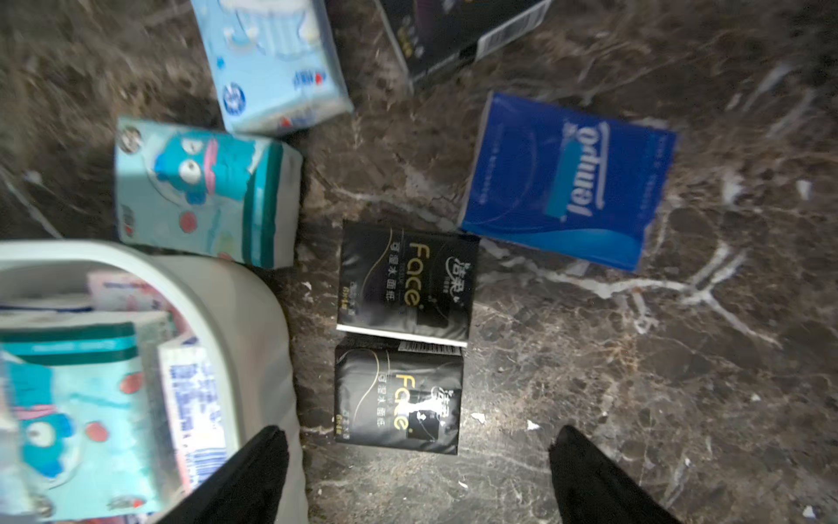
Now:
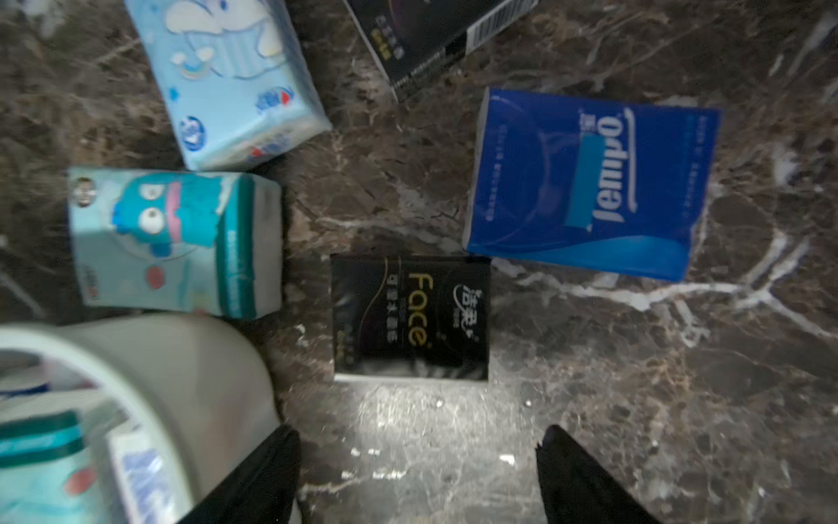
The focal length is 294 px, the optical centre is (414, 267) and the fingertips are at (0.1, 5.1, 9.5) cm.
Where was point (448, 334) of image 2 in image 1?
[438, 298]
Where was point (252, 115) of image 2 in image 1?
[288, 90]
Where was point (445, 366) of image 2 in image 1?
[433, 326]
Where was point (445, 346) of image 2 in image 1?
[434, 308]
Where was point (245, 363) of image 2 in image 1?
[268, 306]
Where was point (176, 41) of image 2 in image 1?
[228, 17]
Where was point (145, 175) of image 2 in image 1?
[186, 131]
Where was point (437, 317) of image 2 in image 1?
[430, 282]
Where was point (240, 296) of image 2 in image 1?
[261, 247]
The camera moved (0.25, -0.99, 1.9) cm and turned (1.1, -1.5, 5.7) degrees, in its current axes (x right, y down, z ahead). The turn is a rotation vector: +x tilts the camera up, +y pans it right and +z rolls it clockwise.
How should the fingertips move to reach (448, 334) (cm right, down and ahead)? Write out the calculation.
Same point in image 1: (438, 298)
Lens distortion: small
With the camera's turn undone = (438, 298) rotated by (-1.1, 1.5, -5.7) degrees = (449, 301)
Shift in y = 301 - 334 = -33 px
Pixels from centre = 301 - 267 = 34 px
Depth = (focal length * move down - pixels from centre * move ahead) / shift = (294 * (-0.99) - 34 * 1.9) / (-33) = (-291.06 - 64.6) / (-33) = -355.66 / (-33) = 10.8 cm
Right of the camera: about 1.2 cm
Down from the camera: about 2.3 cm
Offset = (right, down, depth) - fingertips = (1.2, 2.3, 10.8) - (0.1, 5.1, 9.5) = (1.1, -2.8, 1.3) cm
Is that point where the fingertips would close? no
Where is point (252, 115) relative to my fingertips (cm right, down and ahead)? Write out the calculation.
Same point in image 1: (288, 90)
Lens distortion: small
With the camera's turn undone = (288, 90) rotated by (-1.1, 1.5, -5.7) degrees = (282, 112)
Shift in x = 282 - 252 = 30 px
Pixels from centre = 282 - 414 = -132 px
Depth = (focal length * move right - pixels from centre * move ahead) / shift = (294 * 0.25 - (-132) * 1.9) / 30 = (73.5 - (-250.8)) / 30 = 324.3 / 30 = 10.8 cm
Right of the camera: about -5.9 cm
Down from the camera: about -5.2 cm
Offset = (right, down, depth) - fingertips = (-5.9, -5.2, 10.8) - (0.1, 5.1, 9.5) = (-6.0, -10.3, 1.3) cm
Is that point where the fingertips would close? no
